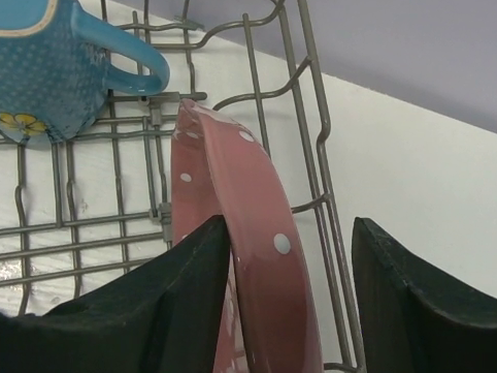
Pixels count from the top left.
<question>Annotating this image, I draw a line starting at the light-blue mug and ending at the gripper. Does it head left or right?</question>
<answer>right</answer>
<question>To centre the light-blue mug in the frame, would a left or right pan of the camera help?</question>
<answer>left</answer>
